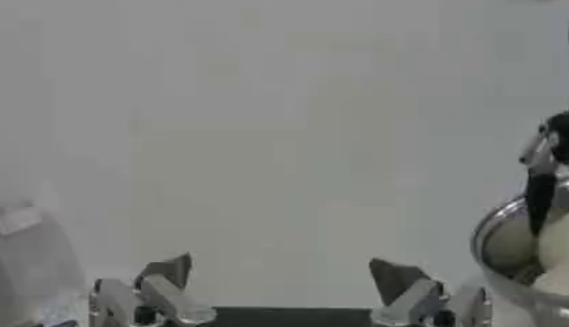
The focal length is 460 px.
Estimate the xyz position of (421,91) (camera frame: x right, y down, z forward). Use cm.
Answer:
(20.2, -10.7, 68.4)

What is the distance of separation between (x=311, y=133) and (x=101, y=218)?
15.31 inches

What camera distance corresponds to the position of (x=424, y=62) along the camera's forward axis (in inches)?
26.59

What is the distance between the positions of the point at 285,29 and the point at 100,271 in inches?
20.49

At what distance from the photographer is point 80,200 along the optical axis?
768mm

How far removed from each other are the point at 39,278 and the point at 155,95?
0.382 metres

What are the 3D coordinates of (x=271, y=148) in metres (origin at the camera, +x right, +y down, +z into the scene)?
(-0.022, -0.024, 0.722)

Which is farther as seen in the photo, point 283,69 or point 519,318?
point 283,69

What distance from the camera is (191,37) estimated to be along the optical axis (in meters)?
0.700

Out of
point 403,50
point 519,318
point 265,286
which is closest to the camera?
point 519,318

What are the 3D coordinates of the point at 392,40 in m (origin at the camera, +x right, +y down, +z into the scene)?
(0.158, -0.181, 0.673)

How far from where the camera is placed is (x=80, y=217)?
2.537ft

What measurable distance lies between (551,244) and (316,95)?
367mm

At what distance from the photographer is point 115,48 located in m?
0.714

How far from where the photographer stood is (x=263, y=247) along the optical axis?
0.754m

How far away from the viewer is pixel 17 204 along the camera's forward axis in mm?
735

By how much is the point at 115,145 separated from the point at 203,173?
157 mm

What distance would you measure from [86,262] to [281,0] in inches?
21.82

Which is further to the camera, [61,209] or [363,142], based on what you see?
[61,209]

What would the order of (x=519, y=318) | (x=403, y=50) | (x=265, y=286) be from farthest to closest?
(x=265, y=286) > (x=403, y=50) > (x=519, y=318)

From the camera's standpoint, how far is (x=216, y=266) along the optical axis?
0.768m

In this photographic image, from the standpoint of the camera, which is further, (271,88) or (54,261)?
(54,261)

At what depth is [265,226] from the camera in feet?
2.452
